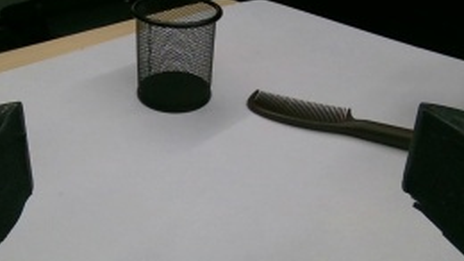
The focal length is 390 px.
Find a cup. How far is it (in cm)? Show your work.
Pixel: (186, 49)
Opposite edges: (138, 53), (213, 53)
Size in the image = 213 - 138 = 75 px
True size ≈ 7.5 cm
Depth = focal length · true size / size in the image = 390 · 7.5 / 75 = 39.0 cm
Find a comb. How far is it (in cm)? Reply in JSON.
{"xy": [309, 115], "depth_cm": 40.3}
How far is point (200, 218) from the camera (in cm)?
29.1
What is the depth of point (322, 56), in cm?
54.6
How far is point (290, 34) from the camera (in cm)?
60.6
